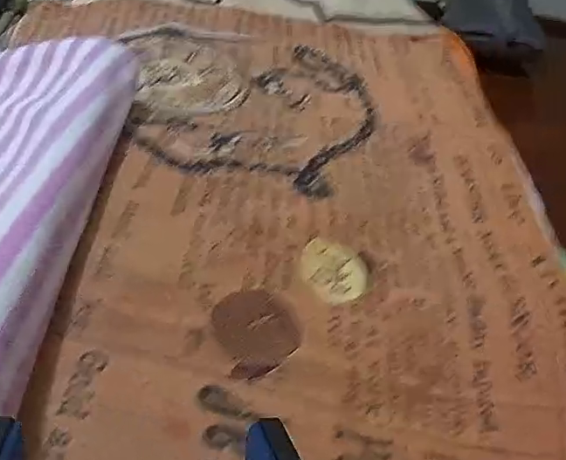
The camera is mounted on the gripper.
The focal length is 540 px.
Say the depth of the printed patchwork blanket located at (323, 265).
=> 24.5 cm
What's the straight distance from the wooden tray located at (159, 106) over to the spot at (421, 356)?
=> No wooden tray in view, so I can't say.
